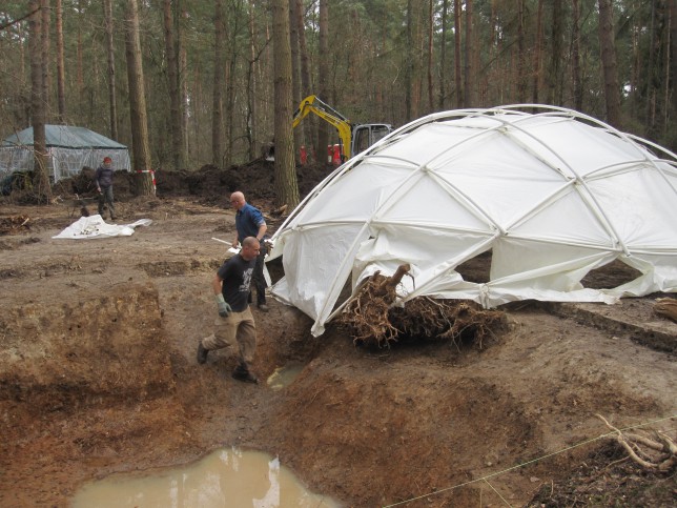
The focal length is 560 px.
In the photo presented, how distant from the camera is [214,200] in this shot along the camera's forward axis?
18312 mm

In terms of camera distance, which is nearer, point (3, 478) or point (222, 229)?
point (3, 478)

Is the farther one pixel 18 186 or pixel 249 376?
pixel 18 186

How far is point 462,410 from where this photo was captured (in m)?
5.34

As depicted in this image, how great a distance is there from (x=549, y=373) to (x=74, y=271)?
22.6 feet

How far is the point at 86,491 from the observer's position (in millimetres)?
5625

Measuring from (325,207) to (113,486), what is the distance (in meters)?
4.86

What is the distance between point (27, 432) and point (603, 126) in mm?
10041

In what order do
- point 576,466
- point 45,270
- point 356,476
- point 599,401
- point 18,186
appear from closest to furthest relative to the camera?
point 576,466, point 599,401, point 356,476, point 45,270, point 18,186

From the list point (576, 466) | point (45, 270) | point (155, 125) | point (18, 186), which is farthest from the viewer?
point (155, 125)

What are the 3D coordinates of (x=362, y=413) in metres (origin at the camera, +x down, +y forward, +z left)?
(1.72, 6.02, -0.26)

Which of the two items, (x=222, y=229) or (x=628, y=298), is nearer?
(x=628, y=298)

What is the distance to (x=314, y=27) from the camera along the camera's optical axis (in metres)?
31.4

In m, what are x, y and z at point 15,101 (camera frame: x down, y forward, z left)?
(-3.11, 11.38, 6.59)

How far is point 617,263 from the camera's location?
914cm

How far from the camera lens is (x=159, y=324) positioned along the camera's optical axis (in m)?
7.38

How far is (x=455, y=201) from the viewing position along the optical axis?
25.0 feet

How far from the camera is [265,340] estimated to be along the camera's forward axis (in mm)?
8055

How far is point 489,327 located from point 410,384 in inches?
50.0

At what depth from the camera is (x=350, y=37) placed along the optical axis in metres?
28.8

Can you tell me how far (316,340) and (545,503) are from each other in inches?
192

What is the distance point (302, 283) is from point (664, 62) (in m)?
25.9

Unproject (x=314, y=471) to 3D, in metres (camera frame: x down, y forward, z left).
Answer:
(2.28, 5.84, 0.25)
